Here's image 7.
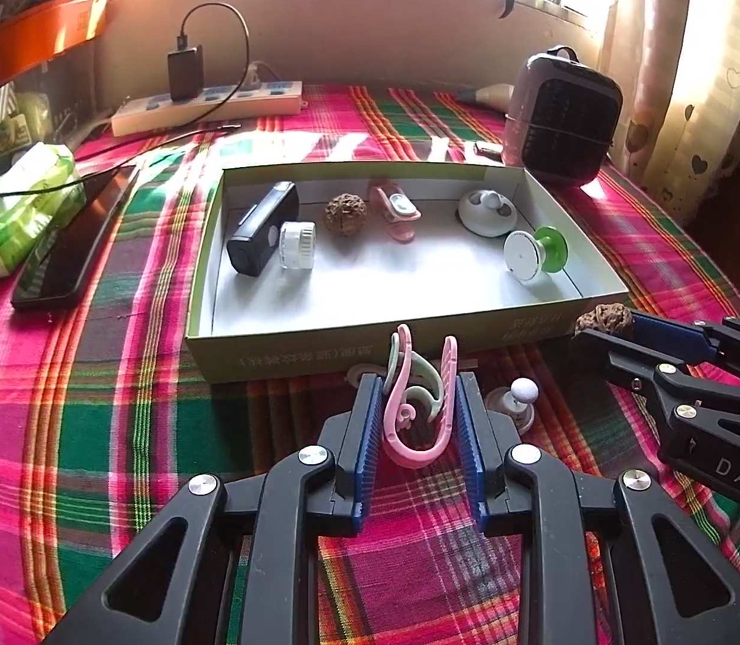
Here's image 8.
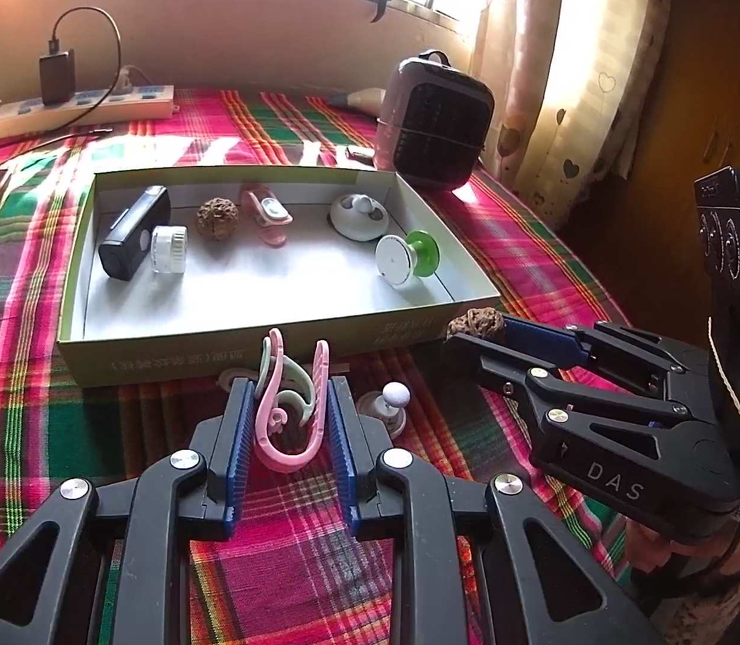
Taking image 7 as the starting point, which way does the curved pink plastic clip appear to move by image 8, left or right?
Left

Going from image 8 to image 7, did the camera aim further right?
No

